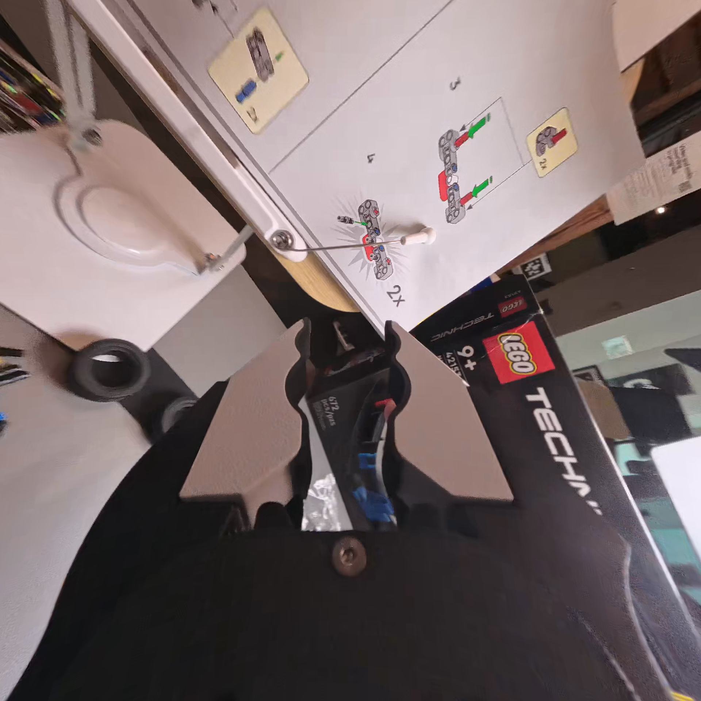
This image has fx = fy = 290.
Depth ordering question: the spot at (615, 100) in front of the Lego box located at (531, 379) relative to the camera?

yes

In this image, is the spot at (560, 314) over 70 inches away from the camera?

yes

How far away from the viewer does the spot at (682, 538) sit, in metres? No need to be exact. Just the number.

0.24

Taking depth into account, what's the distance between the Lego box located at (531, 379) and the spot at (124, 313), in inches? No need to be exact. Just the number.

13

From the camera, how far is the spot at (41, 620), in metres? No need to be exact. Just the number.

0.16

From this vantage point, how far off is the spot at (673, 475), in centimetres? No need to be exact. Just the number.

24

